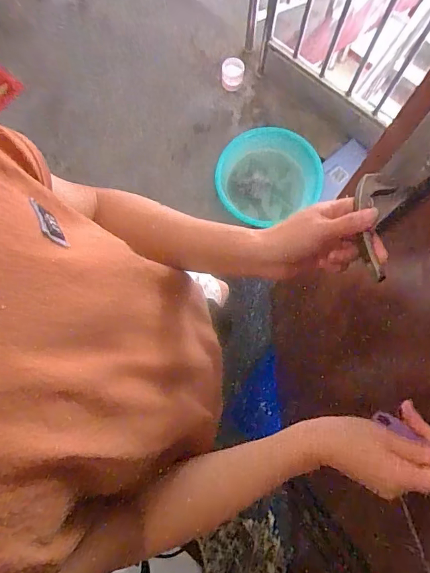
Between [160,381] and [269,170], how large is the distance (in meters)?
1.295

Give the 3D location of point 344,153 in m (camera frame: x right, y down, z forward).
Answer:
(0.517, -0.531, 1.678)

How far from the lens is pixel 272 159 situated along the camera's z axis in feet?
5.063

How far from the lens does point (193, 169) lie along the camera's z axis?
1.908 m

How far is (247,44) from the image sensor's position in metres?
1.736

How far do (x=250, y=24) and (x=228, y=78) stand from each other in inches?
10.02

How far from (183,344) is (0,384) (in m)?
0.240

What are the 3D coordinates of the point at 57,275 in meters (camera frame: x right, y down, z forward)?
(-0.110, -0.007, 0.292)

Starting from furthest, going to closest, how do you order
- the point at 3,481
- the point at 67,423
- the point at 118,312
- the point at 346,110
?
the point at 346,110
the point at 118,312
the point at 67,423
the point at 3,481

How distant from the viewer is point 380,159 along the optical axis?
17.47 inches

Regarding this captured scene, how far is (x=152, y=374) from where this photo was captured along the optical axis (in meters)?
0.383

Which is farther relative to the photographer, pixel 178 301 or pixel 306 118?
pixel 306 118

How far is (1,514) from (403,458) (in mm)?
338

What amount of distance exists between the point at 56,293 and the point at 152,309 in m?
0.127

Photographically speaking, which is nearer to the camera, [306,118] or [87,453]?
[87,453]

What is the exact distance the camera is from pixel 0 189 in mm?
282

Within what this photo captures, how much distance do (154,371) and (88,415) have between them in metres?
0.102

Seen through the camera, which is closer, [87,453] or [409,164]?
[87,453]

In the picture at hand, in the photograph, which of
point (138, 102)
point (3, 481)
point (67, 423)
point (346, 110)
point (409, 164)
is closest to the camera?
point (3, 481)

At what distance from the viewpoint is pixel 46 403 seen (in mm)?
264

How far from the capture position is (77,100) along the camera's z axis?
74.99 inches

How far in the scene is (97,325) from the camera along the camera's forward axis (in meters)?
0.318

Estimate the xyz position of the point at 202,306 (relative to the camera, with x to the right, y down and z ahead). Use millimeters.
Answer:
(-16, 26, 538)
